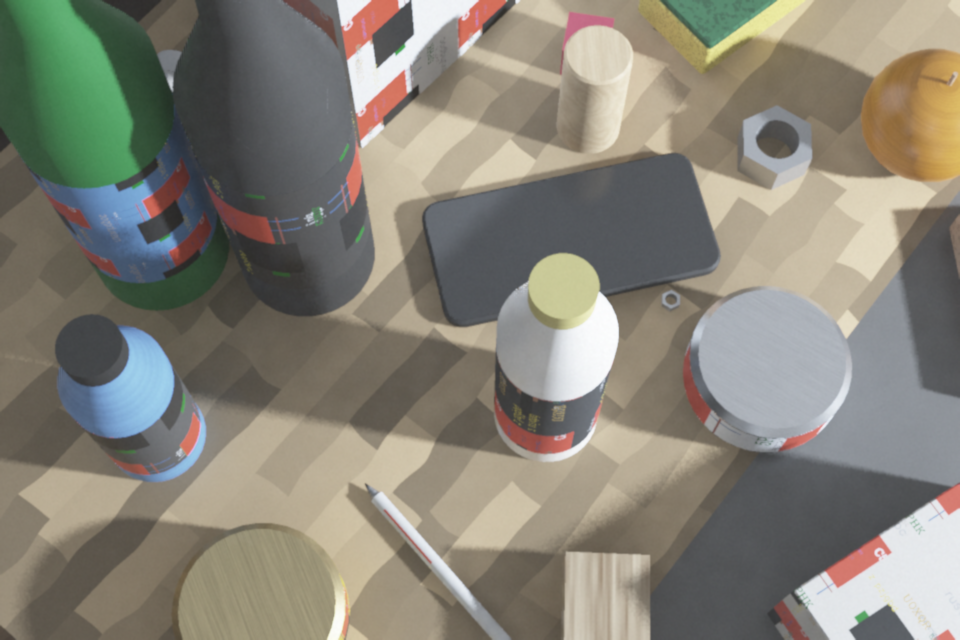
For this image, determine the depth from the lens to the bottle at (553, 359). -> Looks like 60.5 centimeters.
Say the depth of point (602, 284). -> It's roughly 76.2 centimeters from the lens.
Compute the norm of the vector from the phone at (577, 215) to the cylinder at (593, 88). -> Around 7.9 centimeters.
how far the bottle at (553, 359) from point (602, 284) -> I'd say 16.5 centimeters.
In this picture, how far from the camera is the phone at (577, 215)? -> Around 77.7 centimeters.
